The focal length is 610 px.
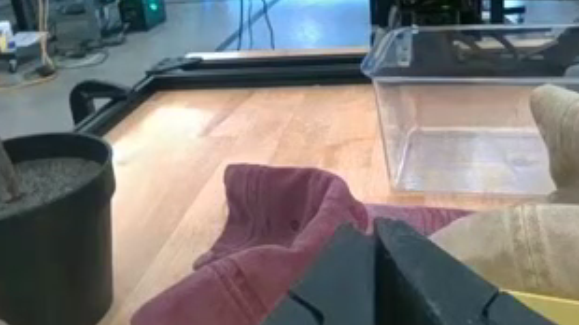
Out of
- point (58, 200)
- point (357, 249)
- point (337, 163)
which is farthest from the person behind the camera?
point (337, 163)

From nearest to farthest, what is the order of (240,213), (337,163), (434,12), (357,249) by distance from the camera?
(357,249) → (240,213) → (337,163) → (434,12)

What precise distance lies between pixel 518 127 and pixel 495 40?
0.108m

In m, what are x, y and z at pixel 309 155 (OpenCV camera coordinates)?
(0.019, -0.007, 0.583)

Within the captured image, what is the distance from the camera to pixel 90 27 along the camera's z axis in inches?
189.62

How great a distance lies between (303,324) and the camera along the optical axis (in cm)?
6.8

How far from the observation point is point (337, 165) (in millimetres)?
558

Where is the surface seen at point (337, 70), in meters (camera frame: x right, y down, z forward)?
(0.063, -0.121, 0.782)

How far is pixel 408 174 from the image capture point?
1.585ft

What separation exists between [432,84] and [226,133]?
28.5cm

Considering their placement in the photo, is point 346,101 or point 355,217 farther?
point 346,101

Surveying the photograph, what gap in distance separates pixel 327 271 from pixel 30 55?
519.8 centimetres

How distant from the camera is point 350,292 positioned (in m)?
0.075

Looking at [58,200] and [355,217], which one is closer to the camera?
[58,200]

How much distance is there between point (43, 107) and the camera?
11.875 feet

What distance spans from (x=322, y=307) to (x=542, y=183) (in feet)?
1.352

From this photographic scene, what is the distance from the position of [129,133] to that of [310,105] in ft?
0.692

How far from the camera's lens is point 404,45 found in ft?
1.710

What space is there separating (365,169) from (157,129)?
26.8 centimetres

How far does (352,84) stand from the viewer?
76.4 cm

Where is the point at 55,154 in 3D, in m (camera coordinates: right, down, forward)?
(-0.156, -0.006, 0.409)

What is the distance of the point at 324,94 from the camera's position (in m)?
0.746

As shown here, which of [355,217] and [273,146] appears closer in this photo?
[355,217]
